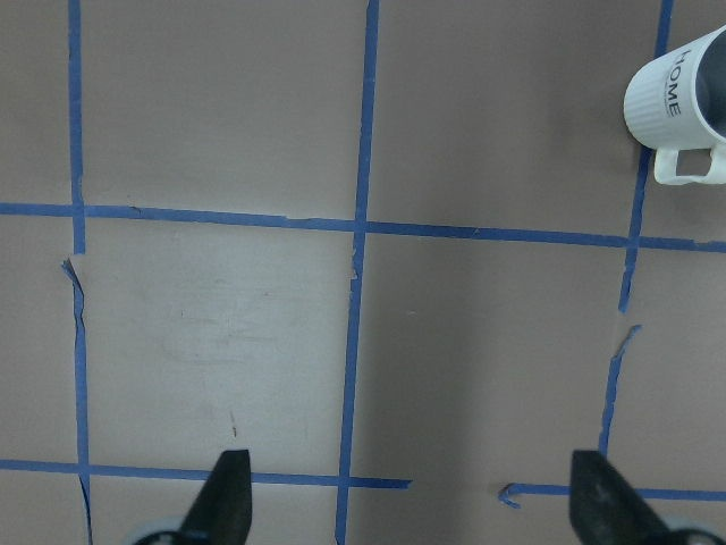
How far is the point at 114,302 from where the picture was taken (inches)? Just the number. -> 18.2
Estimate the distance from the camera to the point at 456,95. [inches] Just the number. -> 17.3
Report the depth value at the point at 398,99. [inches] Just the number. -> 17.3
